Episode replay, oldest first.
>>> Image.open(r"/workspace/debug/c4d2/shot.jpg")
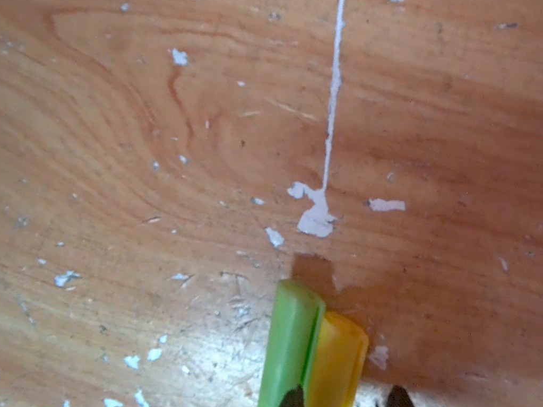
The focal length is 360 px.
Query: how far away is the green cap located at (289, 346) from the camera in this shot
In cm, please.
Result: 10.1 centimetres
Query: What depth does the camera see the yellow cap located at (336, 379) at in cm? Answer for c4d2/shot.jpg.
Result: 9.7 centimetres
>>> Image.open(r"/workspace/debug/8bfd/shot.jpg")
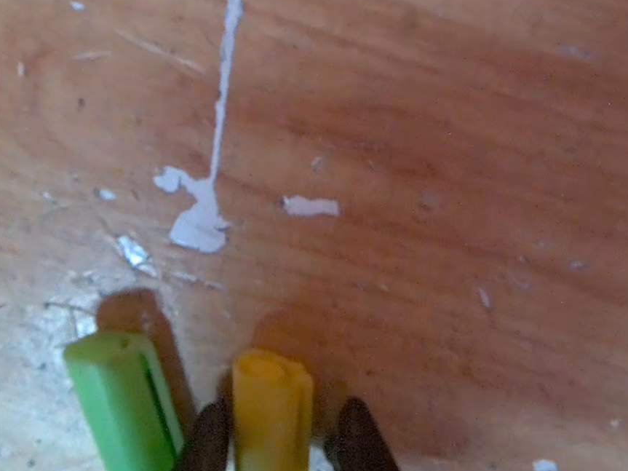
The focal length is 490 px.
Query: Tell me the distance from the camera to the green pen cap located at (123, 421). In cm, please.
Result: 9.2 centimetres
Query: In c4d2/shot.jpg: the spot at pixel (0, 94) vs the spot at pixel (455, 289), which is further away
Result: the spot at pixel (0, 94)
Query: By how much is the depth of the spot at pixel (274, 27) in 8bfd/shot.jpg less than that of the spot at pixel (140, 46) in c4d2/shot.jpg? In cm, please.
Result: 3.4 centimetres
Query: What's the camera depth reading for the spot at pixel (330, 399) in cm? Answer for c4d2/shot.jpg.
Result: 9.8 centimetres
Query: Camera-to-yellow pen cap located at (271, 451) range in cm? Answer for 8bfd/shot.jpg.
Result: 9.5 centimetres
